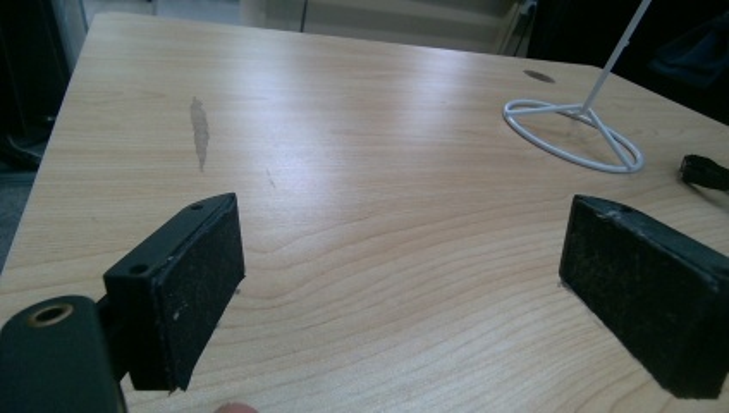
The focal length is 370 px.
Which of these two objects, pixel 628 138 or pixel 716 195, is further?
pixel 628 138

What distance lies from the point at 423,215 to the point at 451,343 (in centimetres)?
8.0

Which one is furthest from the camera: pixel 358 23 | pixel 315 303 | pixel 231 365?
pixel 358 23

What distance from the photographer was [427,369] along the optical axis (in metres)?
0.14

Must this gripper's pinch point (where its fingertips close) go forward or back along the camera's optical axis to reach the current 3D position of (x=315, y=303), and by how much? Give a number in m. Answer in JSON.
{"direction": "forward", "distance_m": 0.036}

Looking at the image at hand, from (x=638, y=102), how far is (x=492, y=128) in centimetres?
36.3

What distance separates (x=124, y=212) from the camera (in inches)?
6.50

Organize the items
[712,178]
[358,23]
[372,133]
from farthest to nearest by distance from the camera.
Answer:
1. [358,23]
2. [712,178]
3. [372,133]

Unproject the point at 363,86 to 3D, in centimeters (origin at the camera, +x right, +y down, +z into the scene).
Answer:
(-0.1, -11.2, 34.9)

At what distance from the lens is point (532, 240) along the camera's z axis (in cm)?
21.6

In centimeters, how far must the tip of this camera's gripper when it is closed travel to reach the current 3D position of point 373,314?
5.3

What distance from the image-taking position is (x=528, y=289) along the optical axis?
18.3 centimetres

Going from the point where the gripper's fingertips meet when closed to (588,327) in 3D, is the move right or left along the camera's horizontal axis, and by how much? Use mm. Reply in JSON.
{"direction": "right", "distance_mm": 94}

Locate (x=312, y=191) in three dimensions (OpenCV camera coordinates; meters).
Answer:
(-0.029, -0.008, 0.206)

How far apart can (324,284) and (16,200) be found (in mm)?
1303

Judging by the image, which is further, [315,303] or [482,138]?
[482,138]

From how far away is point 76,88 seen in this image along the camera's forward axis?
238 millimetres

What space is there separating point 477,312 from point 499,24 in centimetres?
195.4

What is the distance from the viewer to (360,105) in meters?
0.31

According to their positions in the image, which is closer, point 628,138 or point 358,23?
point 628,138

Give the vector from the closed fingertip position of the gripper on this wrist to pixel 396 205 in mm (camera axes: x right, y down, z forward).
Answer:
(8, -8, 100)

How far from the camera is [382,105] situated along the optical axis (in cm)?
32.4

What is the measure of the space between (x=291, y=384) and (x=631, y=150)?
1.306ft

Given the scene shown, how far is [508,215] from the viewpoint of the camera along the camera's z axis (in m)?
0.23

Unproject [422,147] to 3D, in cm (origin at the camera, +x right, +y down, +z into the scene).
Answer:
(4.3, -4.4, 27.8)

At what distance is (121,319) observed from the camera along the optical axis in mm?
63

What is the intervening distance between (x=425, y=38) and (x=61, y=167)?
174.0 cm
